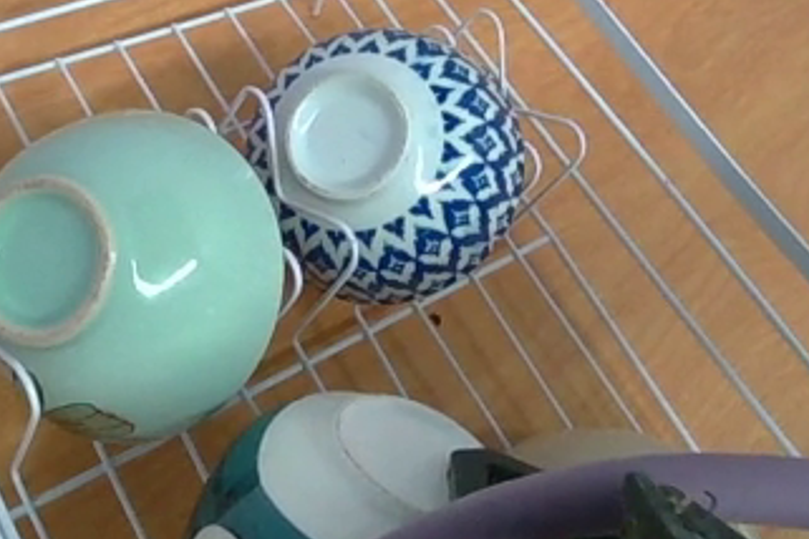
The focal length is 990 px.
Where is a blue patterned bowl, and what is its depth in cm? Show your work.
Location: (394, 142)
Edges: (315, 45), (463, 276)
Span in the image = √((463 - 315)² + (276 - 45)²) = 274 px
Actual span ≈ 10.9 cm
Depth = focal length · actual span / span in the image = 990 · 10.9 / 274 = 39.4 cm
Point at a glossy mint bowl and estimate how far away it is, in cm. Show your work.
Location: (122, 250)
Edges: (39, 143), (227, 398)
Span in the image = √((227 - 39)² + (398 - 143)²) = 317 px
Actual span ≈ 10.6 cm
Depth = focal length · actual span / span in the image = 990 · 10.6 / 317 = 33.1 cm
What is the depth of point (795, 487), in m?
0.109
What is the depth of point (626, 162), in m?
0.523
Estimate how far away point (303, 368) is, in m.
0.412
